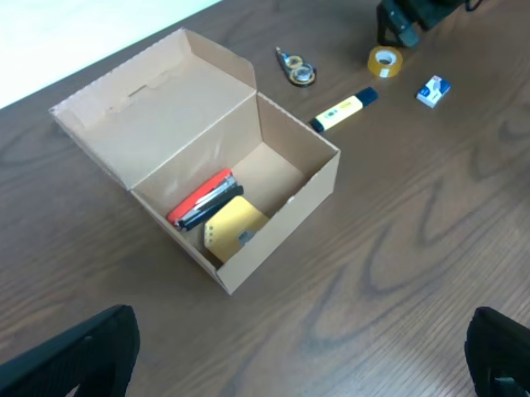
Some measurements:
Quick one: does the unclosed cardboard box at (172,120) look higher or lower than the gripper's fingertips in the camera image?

Higher.

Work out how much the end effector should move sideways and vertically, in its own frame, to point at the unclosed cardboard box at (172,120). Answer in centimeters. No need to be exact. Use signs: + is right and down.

[-15, 3]

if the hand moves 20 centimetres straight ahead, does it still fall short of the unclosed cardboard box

Yes.

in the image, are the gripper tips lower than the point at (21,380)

No.

